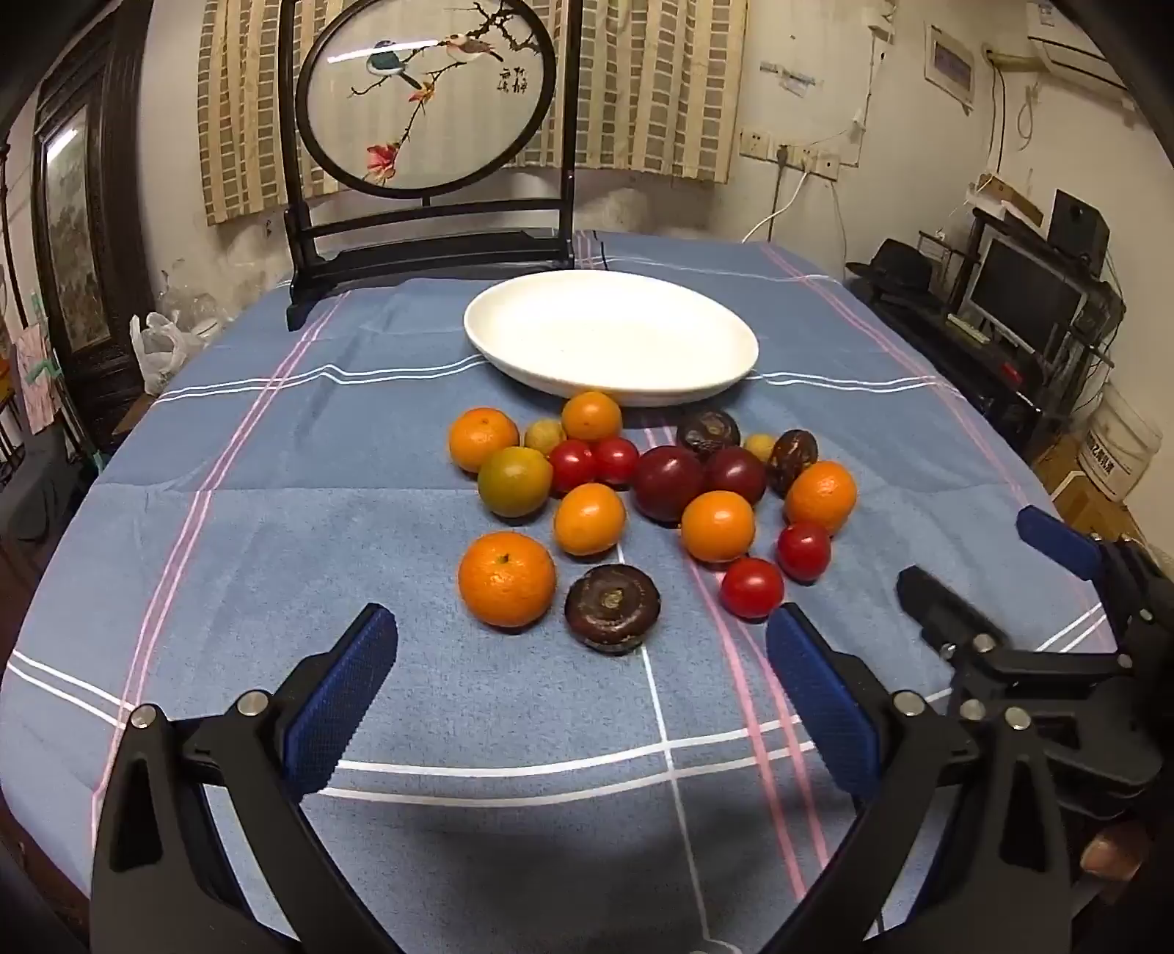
1. Find the true width of the orange at [507, 571]. Use inches.
1.7 inches
2. What distance separates the white plate from the camera? Use inches.
15.7 inches
3. How far off is the orange at [507, 571] from whoever took this picture? Use inches.
7.3 inches
